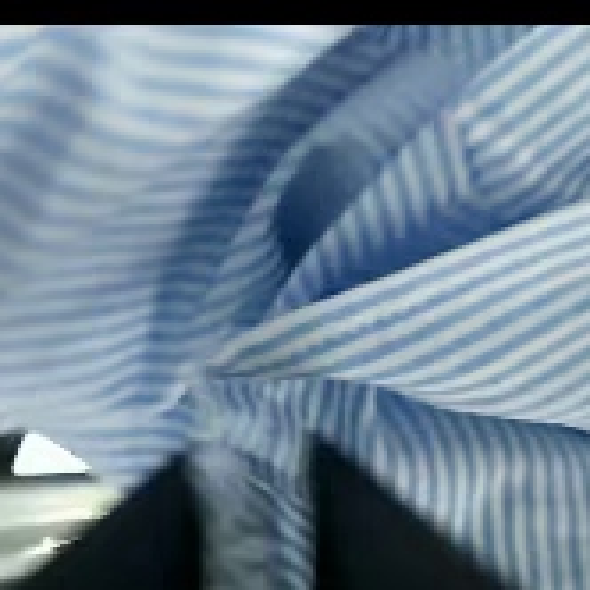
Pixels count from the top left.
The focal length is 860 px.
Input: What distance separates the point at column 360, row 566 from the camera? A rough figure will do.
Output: Approximately 13cm.
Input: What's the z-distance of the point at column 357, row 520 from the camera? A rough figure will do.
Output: I'd say 13cm.
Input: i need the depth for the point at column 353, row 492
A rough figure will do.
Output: 14cm from the camera.
